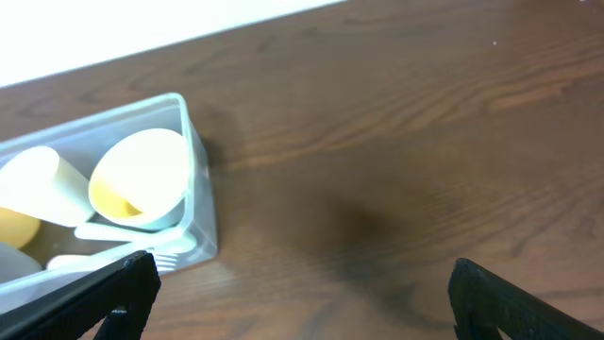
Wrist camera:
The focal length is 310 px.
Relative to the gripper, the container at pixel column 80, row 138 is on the left.
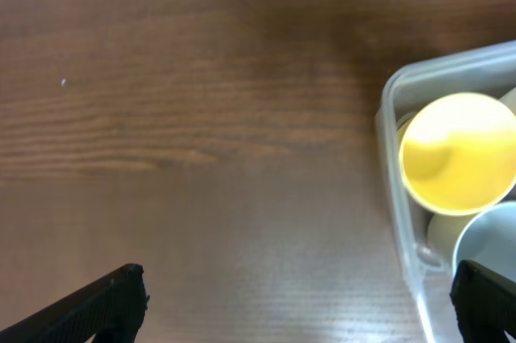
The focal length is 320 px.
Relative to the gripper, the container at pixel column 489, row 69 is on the right.
